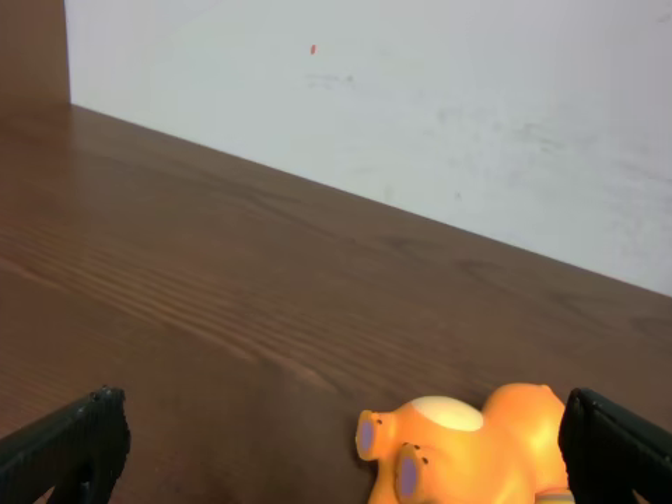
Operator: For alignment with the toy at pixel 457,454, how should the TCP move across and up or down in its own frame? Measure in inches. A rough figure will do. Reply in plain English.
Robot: 2 in to the right and 4 in down in the gripper's own frame.
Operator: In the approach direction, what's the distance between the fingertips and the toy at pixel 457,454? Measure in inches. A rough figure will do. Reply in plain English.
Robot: 3 in more.
